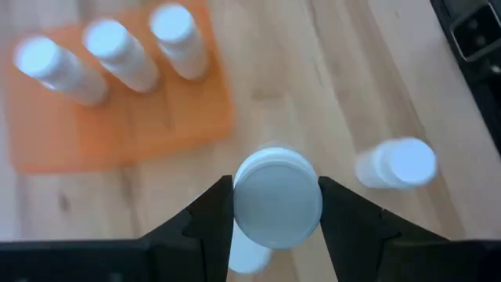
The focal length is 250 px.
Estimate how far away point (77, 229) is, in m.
0.256
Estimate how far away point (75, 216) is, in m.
0.259
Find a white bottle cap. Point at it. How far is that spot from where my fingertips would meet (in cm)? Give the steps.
Where the fingertips would meet: pixel (276, 188), depth ≈ 11.0 cm
White bottle cap: pixel (173, 26), depth ≈ 21.6 cm
Ahead = object depth − fingertip depth = 21.6 − 11.0 = 10.6 cm
Right of the fingertips ≈ -7.8 cm
Down from the fingertips ≈ -12.0 cm
Straight-line distance = √(ahead² + right² + down²) = √(10.6² + (-7.8)² + (-12.0)²) = 17.8 cm
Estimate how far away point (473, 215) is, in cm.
25.2
